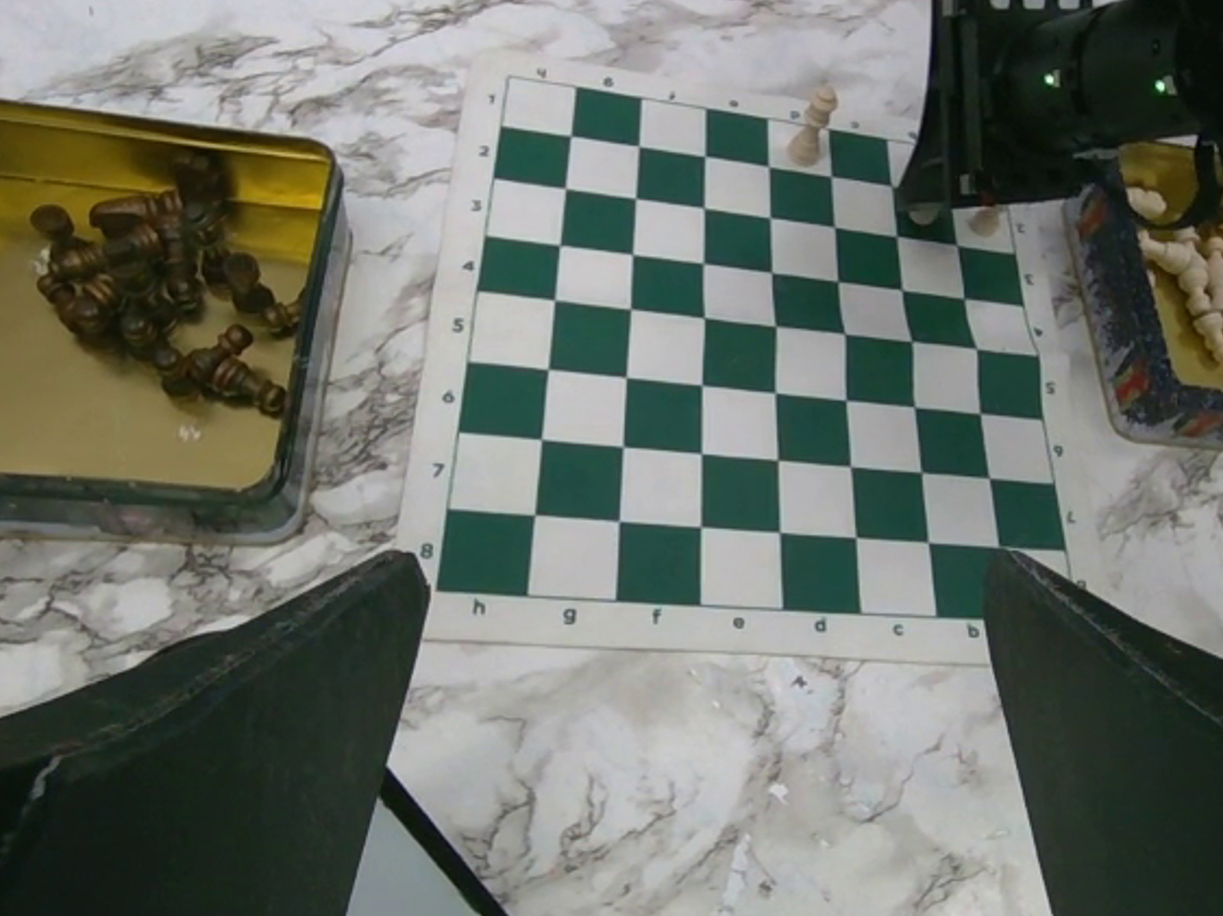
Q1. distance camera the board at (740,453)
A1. 45.1 cm

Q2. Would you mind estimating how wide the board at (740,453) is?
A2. 32.9 cm

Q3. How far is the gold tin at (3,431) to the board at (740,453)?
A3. 30.5 cm

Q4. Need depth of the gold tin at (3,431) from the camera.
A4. 37.4 cm

